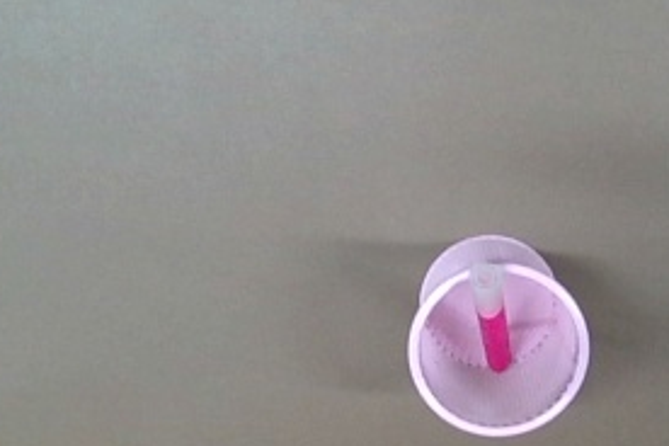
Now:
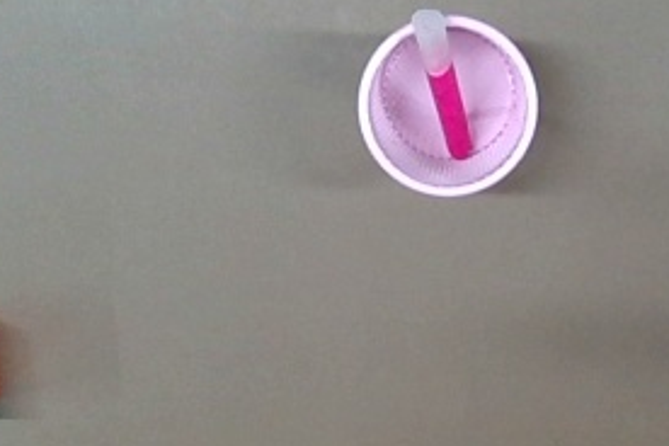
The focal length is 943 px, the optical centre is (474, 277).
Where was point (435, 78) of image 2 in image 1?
[486, 321]
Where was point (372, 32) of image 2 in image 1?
[417, 243]
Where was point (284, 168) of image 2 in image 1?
[320, 370]
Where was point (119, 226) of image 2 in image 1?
[149, 422]
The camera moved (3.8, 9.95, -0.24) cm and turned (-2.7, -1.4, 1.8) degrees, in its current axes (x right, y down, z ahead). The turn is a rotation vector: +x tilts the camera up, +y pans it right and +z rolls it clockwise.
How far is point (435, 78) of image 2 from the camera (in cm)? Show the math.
Match in image 1: (486, 321)
Lens distortion: small
With the camera's turn undone = (486, 321) rotated by (2.7, 1.4, -1.8) degrees = (510, 276)
Parallax in y = 276 − 78 = 198 px
Pixels from centre = 276 − 277 = -1 px
Depth = (focal length × move down − pixels from centre × move ahead) ÷ parallax = (943 × 9.95 − (-1) × (-0.24)) ÷ 198 = (9382.85 − 0.24) ÷ 198 = 9382.61 ÷ 198 = 47.4 cm
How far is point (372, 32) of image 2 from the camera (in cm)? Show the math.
Match in image 1: (417, 243)
Lens distortion: small
With the camera's turn undone = (417, 243) rotated by (2.7, 1.4, -1.8) degrees = (438, 200)
Parallax in y = 200 − 32 = 168 px
Pixels from centre = 200 − 277 = -77 px
Depth = (focal length × move down − pixels from centre × move ahead) ÷ parallax = (943 × 9.95 − (-77) × (-0.24)) ÷ 168 = (9382.85 − 18.48) ÷ 168 = 9364.37 ÷ 168 = 55.7 cm
